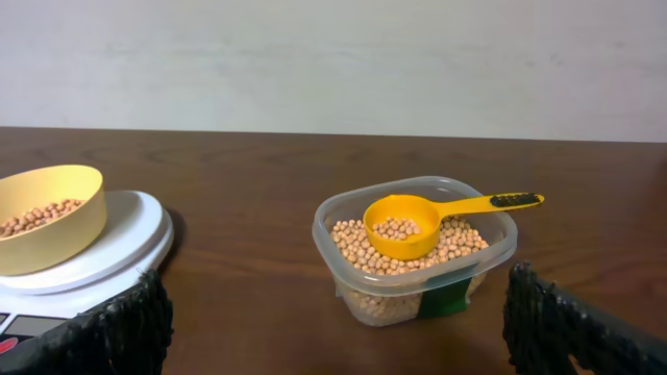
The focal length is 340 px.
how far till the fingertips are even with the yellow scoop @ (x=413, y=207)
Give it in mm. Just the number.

197

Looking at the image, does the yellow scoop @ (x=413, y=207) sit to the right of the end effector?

yes

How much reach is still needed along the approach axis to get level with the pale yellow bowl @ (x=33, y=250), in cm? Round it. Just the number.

14

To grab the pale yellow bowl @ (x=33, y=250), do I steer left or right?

left

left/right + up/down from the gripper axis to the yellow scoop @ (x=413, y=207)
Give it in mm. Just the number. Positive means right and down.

[73, 73]

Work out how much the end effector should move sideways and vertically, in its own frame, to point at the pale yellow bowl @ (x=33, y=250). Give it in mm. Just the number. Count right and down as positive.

[-229, 81]

